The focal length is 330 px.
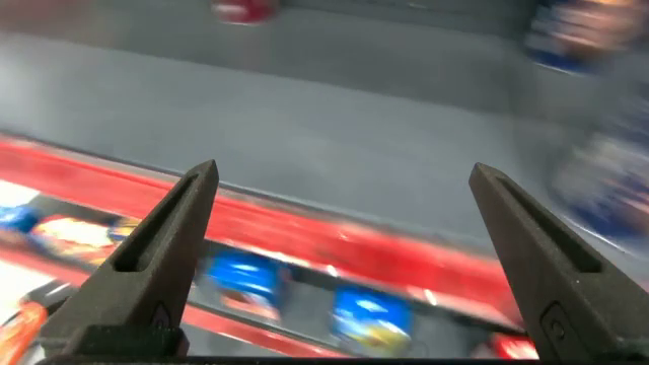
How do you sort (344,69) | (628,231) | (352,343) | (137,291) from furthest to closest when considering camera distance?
(352,343) > (344,69) > (628,231) > (137,291)

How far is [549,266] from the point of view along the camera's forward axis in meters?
0.08

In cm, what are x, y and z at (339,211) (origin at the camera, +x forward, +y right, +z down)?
(22.4, 1.0, 1.8)

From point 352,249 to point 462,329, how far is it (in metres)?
0.44

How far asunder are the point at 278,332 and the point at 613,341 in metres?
0.56

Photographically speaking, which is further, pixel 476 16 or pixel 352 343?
pixel 352 343

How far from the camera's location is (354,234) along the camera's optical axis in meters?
0.22

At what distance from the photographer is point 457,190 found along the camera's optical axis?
0.23 m

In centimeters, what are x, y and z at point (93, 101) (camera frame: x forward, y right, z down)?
(29.8, -20.7, -7.4)

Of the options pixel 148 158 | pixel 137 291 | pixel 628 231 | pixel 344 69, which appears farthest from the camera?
pixel 344 69

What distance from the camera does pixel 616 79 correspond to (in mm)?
307

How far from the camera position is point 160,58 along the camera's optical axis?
1.112 ft

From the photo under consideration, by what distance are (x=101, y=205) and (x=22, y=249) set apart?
575 mm

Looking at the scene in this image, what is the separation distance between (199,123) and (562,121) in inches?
11.80

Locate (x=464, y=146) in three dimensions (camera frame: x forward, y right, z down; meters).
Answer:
(0.258, 0.108, -0.029)

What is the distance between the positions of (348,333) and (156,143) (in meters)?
0.40

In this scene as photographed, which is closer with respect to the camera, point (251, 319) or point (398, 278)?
point (398, 278)

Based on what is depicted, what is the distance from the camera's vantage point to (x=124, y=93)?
30.4 cm

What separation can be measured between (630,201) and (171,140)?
0.31 m

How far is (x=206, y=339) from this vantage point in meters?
0.84

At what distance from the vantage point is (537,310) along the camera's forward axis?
87 millimetres

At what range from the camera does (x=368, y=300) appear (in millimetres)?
464

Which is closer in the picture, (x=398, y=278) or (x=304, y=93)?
(x=398, y=278)
